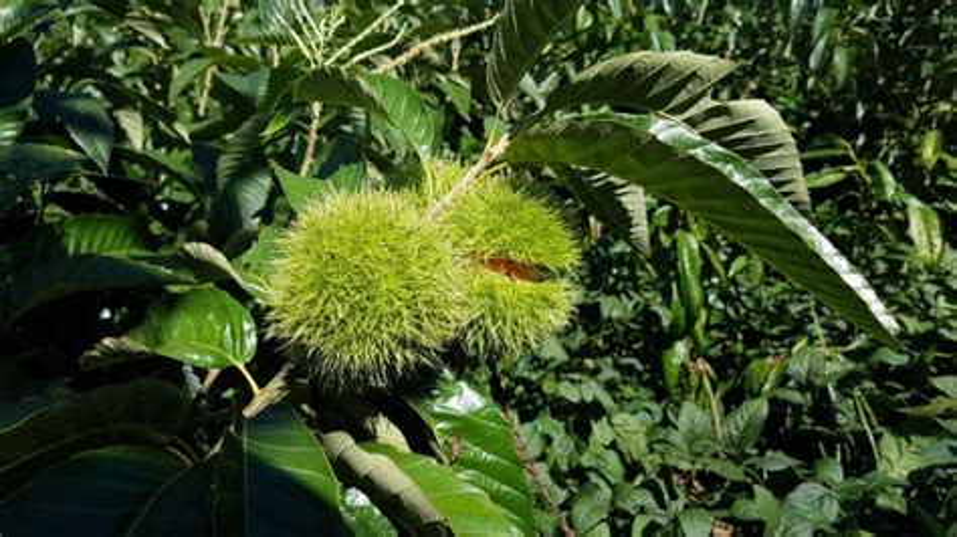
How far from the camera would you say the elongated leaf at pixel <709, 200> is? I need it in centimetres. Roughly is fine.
The camera is 56 centimetres from the elongated leaf at pixel <709, 200>.
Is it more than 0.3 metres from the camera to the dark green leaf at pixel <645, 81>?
Yes.
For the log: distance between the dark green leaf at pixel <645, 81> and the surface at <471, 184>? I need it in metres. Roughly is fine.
0.09 metres or so.
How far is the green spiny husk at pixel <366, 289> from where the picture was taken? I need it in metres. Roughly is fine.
0.59 metres.
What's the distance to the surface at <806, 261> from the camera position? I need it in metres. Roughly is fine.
Depth: 0.56 metres.
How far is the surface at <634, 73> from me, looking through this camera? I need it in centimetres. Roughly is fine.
It's 59 centimetres away.
